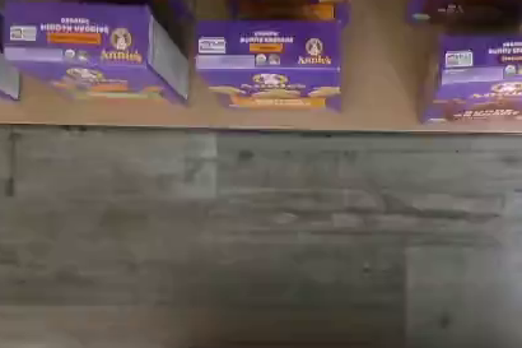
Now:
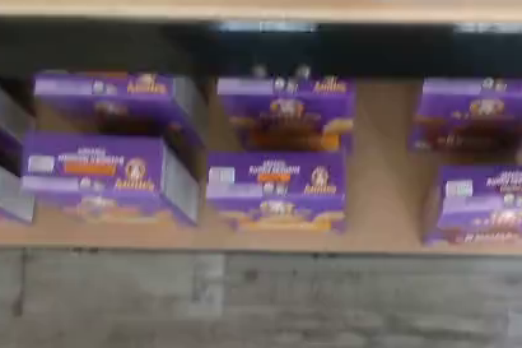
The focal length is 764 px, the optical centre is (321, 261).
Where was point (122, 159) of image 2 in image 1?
[107, 29]
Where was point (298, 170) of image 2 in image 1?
[291, 40]
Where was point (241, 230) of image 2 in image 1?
[233, 106]
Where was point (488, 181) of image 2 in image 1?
[489, 51]
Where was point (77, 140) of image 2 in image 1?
[59, 9]
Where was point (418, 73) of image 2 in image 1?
out of view
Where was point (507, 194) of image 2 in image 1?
[508, 65]
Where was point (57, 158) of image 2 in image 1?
[40, 28]
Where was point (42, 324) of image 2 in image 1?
[35, 204]
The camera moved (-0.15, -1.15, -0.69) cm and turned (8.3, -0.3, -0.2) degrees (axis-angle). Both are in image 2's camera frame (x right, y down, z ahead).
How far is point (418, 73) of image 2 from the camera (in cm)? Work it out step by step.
Same point in image 1: out of view, so can't triangulate
Estimated depth: about 35.4 cm
